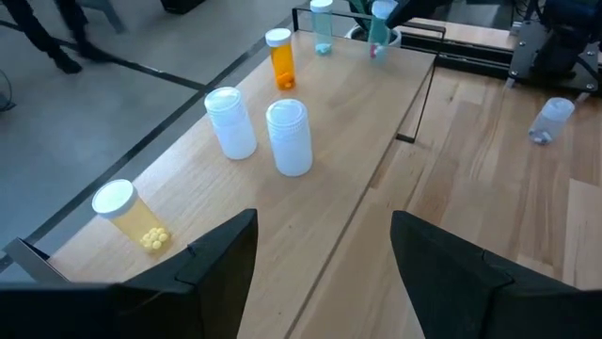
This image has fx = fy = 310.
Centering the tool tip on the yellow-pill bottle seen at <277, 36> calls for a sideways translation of 38 mm left.
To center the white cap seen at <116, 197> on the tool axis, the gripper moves 131 mm left and 27 mm down.
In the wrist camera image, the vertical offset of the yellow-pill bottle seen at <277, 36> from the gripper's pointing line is 80 mm up.
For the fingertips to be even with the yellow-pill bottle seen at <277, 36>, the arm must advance 247 mm.
